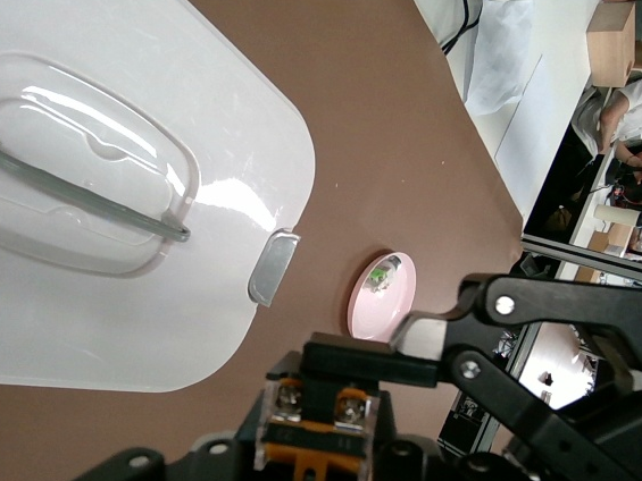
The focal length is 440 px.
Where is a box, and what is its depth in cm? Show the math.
Location: (610, 33)
Edge pixels: (588, 44), (634, 44)
Size in the image = 634 - 588 = 46 px
Real size ≈ 13.8 cm
Depth = focal length · real size / size in the image = 440 · 13.8 / 46 = 132.0 cm
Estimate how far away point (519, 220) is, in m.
1.23
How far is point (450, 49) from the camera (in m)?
0.73
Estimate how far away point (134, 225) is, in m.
0.24
